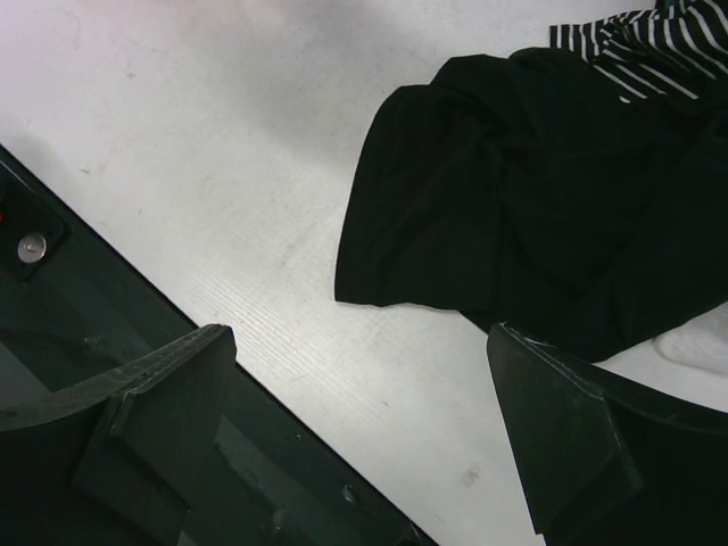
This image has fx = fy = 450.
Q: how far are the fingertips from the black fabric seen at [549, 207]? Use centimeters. 22.2 cm
